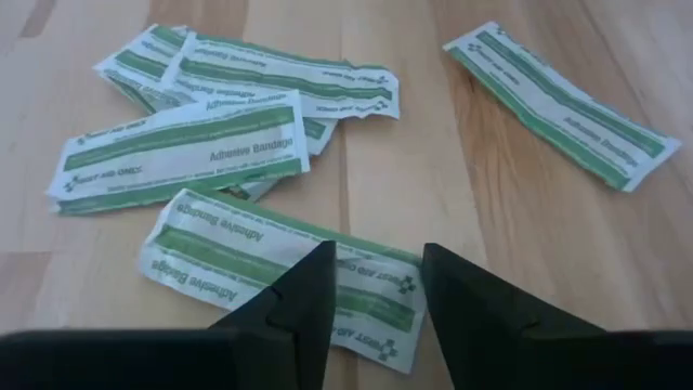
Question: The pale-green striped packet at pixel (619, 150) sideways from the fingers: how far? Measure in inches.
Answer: Right by 3.5 in

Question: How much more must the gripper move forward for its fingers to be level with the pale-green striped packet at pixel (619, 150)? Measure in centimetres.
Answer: 3.1 cm

